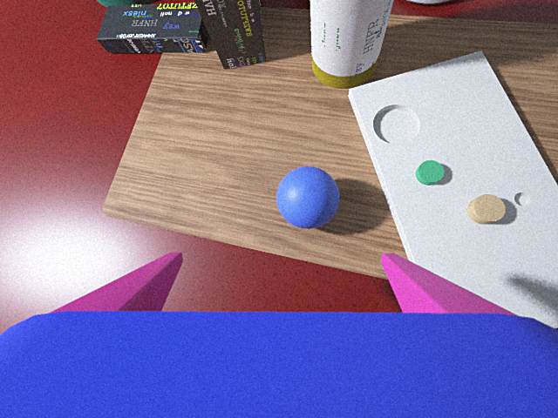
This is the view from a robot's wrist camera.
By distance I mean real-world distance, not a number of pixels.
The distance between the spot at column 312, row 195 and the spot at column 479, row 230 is 114 millimetres.
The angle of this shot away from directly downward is 17 degrees.
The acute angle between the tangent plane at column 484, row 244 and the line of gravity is 90 degrees.
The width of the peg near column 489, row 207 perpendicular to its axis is 18 millimetres.
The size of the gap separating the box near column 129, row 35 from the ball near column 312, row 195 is 159 millimetres.
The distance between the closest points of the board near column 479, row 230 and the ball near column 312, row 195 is 36 millimetres.
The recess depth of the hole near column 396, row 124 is 6 millimetres.
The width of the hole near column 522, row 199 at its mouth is 10 millimetres.
